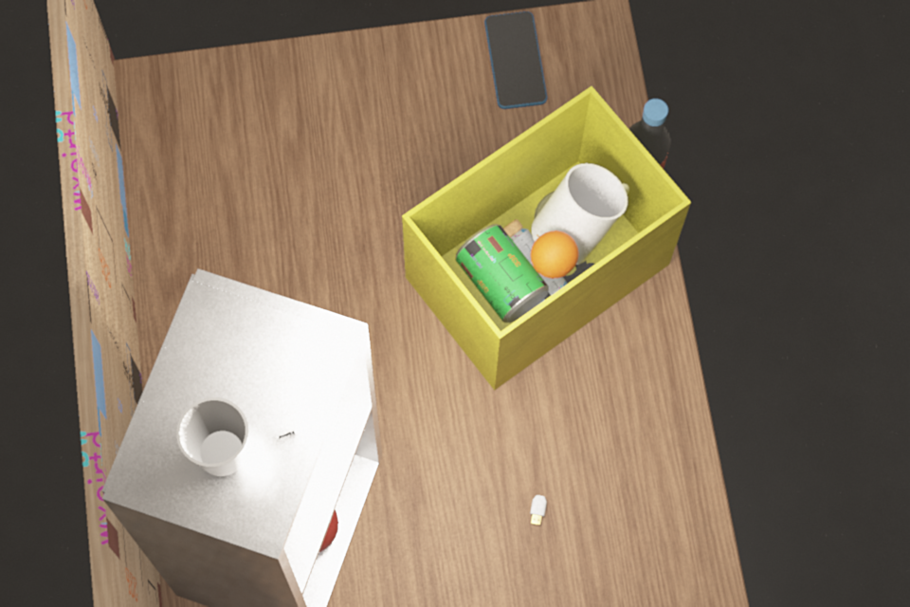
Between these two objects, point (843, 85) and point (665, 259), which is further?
point (843, 85)

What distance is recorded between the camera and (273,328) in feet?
6.063

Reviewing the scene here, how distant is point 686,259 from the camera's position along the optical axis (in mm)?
3125

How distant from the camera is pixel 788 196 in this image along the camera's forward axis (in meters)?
3.166

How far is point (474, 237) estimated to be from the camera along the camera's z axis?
227.5cm

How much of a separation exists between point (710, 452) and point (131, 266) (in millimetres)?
817

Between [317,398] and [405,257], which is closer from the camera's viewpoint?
[317,398]

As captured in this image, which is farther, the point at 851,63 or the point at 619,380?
the point at 851,63

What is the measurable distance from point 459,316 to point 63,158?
1.786ft

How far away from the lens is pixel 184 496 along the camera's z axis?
1788 mm

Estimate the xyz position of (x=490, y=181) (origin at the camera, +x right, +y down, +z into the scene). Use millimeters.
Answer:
(46, -158, 2321)

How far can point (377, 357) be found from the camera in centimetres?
239.9

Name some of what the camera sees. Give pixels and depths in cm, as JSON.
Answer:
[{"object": "phone", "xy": [516, 60], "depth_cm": 253.9}, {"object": "cup", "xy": [214, 435], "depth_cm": 180.5}]

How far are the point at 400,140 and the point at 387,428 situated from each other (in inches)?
16.37

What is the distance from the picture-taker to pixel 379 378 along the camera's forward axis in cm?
238.9

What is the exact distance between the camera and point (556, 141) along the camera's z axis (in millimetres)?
2363

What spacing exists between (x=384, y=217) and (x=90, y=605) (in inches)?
35.59

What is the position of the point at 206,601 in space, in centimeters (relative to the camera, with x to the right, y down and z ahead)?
(-31.2, 37.4, 224.8)
